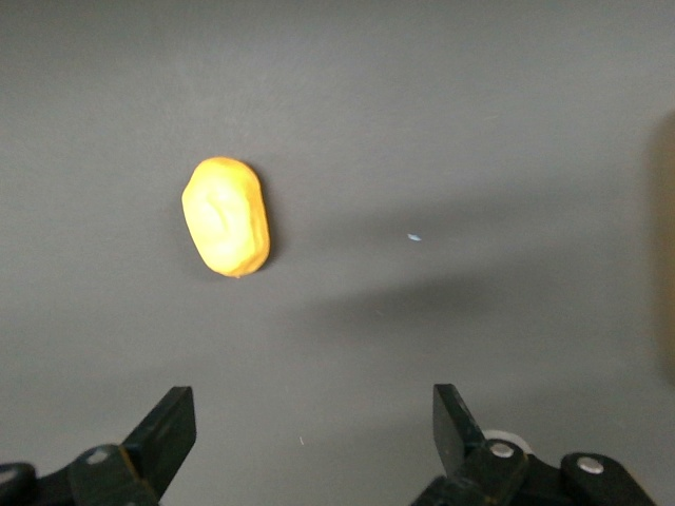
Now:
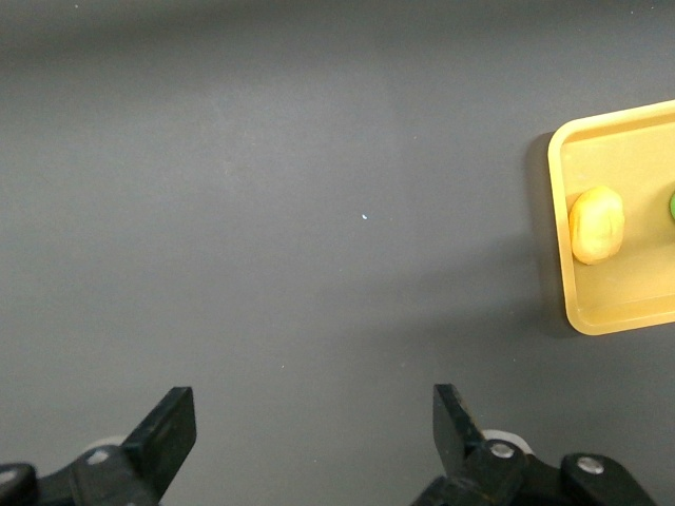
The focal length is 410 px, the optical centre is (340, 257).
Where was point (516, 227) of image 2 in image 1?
[635, 246]
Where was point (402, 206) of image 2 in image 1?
[470, 221]
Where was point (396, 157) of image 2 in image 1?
[462, 149]
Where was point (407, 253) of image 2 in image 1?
[477, 288]
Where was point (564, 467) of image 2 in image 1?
on the gripper
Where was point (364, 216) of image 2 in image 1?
[414, 238]
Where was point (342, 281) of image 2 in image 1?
[383, 331]
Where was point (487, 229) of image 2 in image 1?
[593, 251]
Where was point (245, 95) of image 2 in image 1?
[229, 57]
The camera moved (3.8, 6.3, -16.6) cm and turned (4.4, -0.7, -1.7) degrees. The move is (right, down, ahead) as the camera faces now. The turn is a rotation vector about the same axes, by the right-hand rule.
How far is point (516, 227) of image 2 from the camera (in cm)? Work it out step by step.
Same point in image 1: (635, 246)
Lens distortion: small
Corrected for the turn = (635, 246) rotated by (-4.4, 0.7, 1.7) degrees = (643, 286)
Disparity in x = 643 - 516 = 127 px
Pixels from centre = 643 - 340 = 303 px
Depth = (focal length * move right - pixels from centre * move ahead) / disparity = (410 * 3.8 - 303 * (-16.6)) / 127 = (1558 - (-5029.8)) / 127 = 6587.8 / 127 = 51.9 cm
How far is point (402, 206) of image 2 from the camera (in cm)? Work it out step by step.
Same point in image 1: (470, 221)
Lens distortion: small
Corrected for the turn = (470, 221) rotated by (-4.4, 0.7, 1.7) degrees = (476, 256)
Disparity in x = 476 - 402 = 74 px
Pixels from centre = 476 - 340 = 136 px
Depth = (focal length * move right - pixels from centre * move ahead) / disparity = (410 * 3.8 - 136 * (-16.6)) / 74 = (1558 - (-2257.6)) / 74 = 3815.6 / 74 = 51.6 cm
